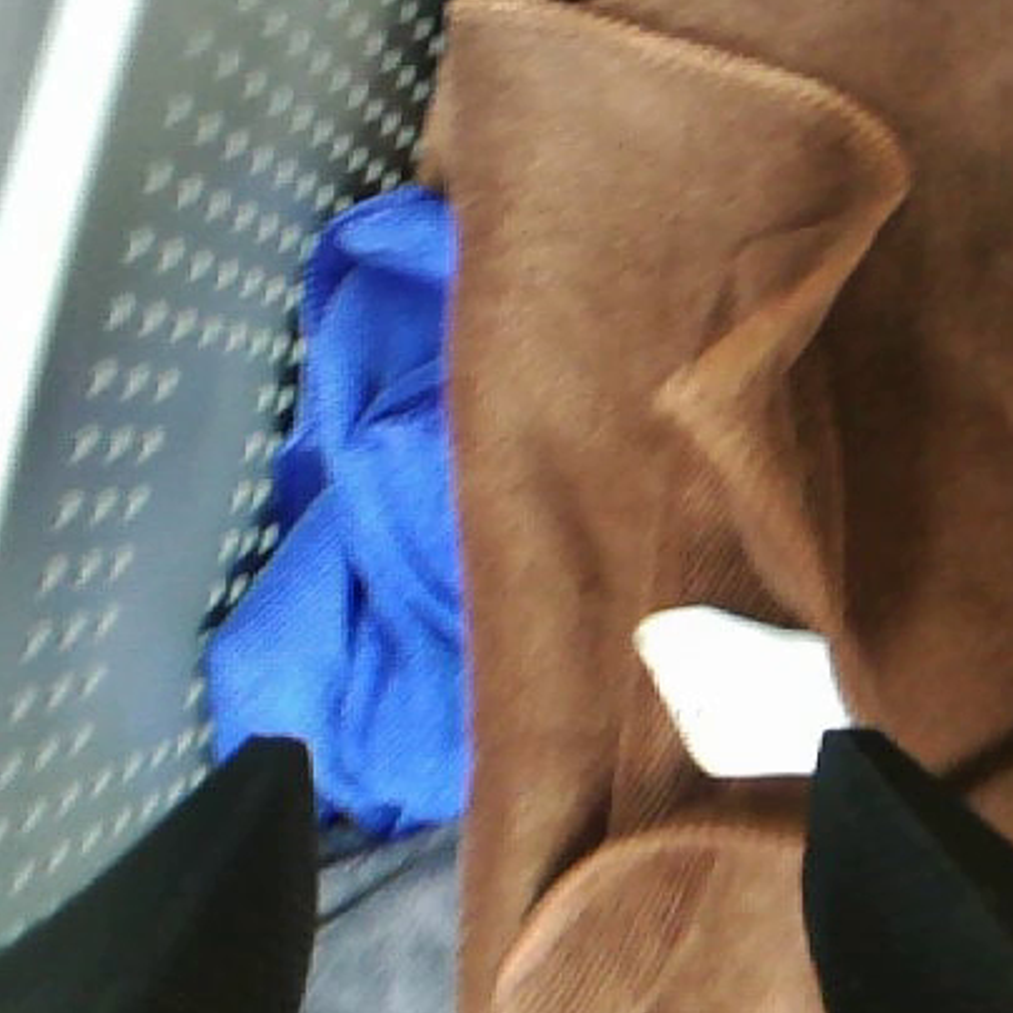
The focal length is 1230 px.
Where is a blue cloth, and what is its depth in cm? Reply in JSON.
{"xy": [359, 575], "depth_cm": 25.1}
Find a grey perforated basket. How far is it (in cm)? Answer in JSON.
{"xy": [184, 377], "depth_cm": 21.3}
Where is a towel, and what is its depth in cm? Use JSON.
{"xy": [763, 377], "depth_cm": 15.0}
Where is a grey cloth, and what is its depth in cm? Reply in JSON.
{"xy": [387, 1006], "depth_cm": 24.0}
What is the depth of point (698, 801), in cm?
19.8
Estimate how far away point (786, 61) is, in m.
0.234
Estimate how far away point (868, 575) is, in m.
0.227
